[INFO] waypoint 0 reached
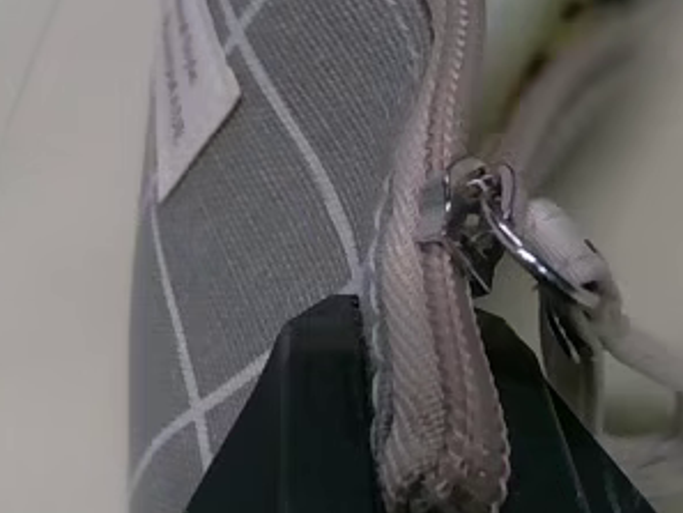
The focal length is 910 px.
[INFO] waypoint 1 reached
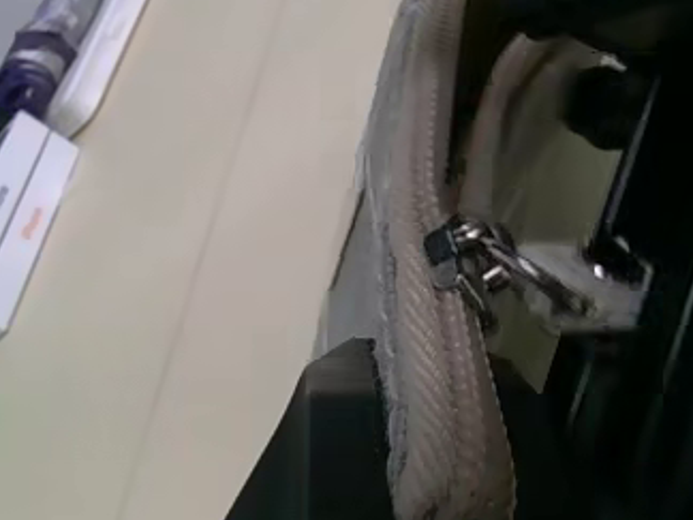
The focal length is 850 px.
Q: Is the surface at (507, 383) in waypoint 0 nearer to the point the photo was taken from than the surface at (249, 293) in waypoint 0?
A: Yes.
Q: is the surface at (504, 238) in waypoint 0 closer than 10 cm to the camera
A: Yes.
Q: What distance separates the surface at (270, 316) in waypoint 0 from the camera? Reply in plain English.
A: It's 11.7 cm away.
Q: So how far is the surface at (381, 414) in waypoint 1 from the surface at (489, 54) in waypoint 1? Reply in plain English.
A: I get 4.8 cm.
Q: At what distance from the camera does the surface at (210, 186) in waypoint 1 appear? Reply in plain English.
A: Somewhere near 40.5 cm.
